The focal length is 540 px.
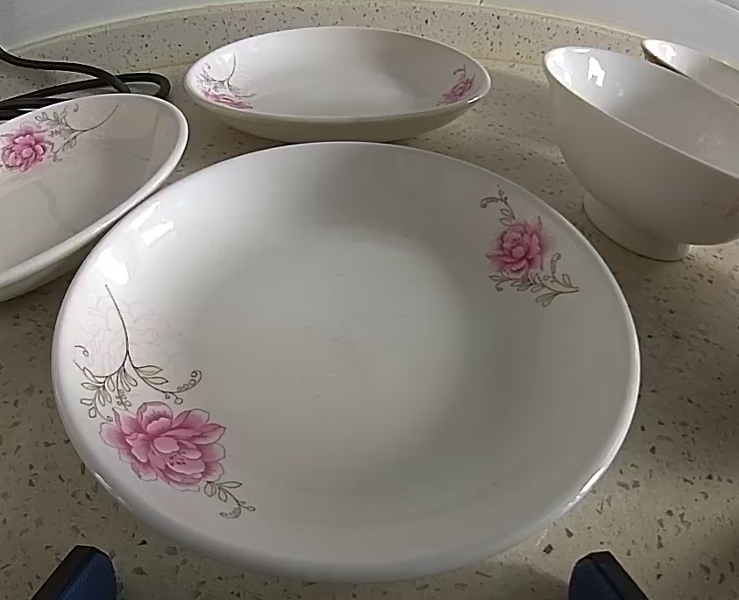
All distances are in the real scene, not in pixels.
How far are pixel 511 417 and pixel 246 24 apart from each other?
1.020 feet

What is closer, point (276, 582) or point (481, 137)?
point (276, 582)

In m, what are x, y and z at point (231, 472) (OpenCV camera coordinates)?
(-0.031, 0.039, 0.116)

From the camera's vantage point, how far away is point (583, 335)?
135mm

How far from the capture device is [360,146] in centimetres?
18.5

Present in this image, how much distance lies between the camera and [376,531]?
9.9 cm

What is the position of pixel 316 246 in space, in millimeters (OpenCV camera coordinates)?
(-18, -18, 179)

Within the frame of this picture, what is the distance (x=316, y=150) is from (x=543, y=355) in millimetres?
102

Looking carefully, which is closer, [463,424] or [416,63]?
[463,424]

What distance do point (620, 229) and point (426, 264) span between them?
82mm

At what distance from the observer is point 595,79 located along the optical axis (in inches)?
8.00

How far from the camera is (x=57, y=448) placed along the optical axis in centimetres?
12.3

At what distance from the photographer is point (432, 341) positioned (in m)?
0.155

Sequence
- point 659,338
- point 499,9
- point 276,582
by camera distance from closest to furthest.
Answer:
point 276,582 → point 659,338 → point 499,9

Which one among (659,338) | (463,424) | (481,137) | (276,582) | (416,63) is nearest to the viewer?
(276,582)

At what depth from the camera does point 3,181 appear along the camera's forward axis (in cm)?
22.4

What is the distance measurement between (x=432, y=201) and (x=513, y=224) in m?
0.029

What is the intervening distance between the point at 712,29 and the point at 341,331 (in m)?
0.416

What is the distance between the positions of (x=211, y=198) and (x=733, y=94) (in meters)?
0.312

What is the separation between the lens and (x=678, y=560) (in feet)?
0.358

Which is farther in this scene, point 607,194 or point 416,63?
point 416,63

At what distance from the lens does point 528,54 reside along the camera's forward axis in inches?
13.78

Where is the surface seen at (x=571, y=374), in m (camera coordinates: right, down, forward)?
(0.051, 0.017, 0.129)
